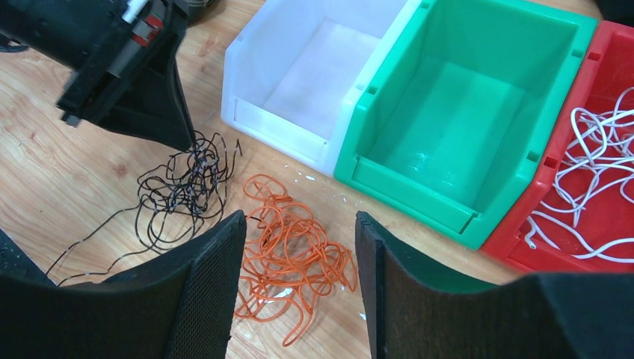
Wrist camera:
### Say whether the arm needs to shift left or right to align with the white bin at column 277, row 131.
Left.

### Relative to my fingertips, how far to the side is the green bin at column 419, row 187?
Right 8.2 centimeters.

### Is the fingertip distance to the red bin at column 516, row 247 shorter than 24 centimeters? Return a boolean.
True

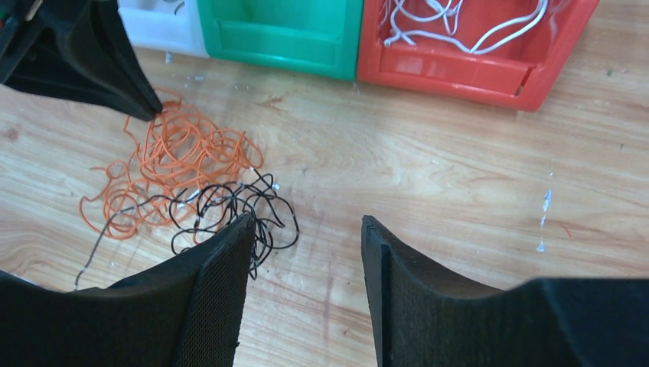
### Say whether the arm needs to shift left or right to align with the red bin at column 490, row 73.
Right.

